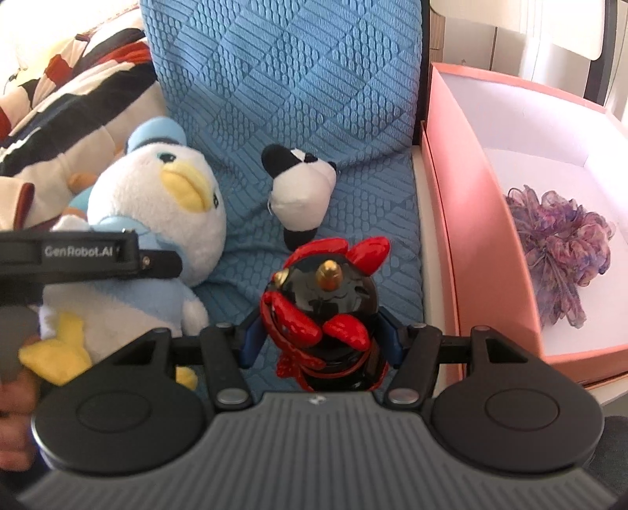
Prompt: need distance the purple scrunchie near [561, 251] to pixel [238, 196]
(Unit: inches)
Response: 13.0

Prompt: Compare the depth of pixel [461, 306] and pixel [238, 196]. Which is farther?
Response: pixel [238, 196]

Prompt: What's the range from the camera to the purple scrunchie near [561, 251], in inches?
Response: 7.1

